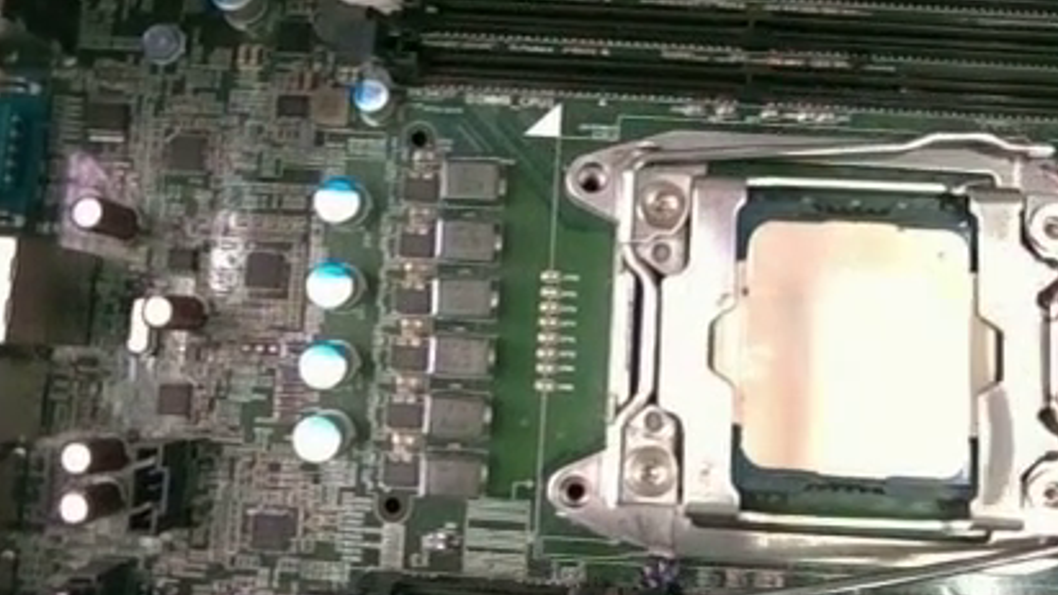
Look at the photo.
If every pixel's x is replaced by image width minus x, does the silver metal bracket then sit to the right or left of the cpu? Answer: Right.
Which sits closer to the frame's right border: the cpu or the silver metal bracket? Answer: The cpu.
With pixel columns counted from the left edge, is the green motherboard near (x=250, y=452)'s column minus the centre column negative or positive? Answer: Negative.
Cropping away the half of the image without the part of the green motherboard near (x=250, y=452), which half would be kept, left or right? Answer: Left.
